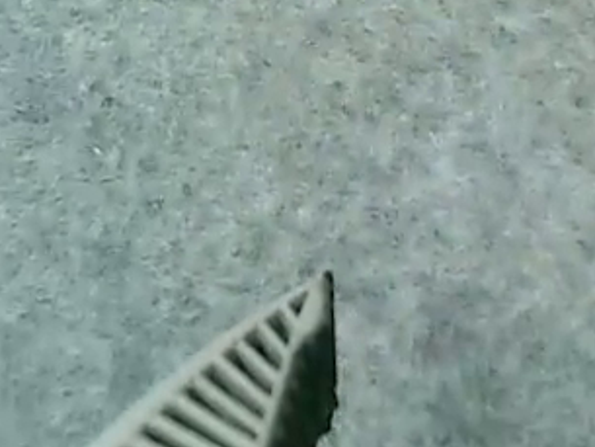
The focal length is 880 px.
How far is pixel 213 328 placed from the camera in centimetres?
17.8

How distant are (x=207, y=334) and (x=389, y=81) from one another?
0.231ft

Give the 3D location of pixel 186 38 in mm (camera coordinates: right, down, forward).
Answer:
(-26, -44, 213)

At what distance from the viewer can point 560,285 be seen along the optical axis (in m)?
0.17

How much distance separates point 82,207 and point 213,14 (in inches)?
2.22

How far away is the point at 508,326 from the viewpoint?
0.17 m

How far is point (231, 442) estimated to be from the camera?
0.10 m

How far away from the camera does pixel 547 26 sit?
20.0cm

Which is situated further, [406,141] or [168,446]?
[406,141]

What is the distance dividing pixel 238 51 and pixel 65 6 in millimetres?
43

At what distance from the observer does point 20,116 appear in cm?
20.6

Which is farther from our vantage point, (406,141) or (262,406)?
(406,141)

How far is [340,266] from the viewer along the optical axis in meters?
0.18

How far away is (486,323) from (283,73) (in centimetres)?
7.6

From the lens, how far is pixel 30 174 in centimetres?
20.0

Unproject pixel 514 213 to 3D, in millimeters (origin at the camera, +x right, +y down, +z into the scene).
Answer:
(45, -2, 180)

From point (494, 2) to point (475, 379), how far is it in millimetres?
93

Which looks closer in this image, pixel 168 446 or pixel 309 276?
pixel 168 446

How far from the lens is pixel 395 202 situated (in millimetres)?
185

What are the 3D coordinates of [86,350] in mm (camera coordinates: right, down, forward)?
(-40, 25, 180)

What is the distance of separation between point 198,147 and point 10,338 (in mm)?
54
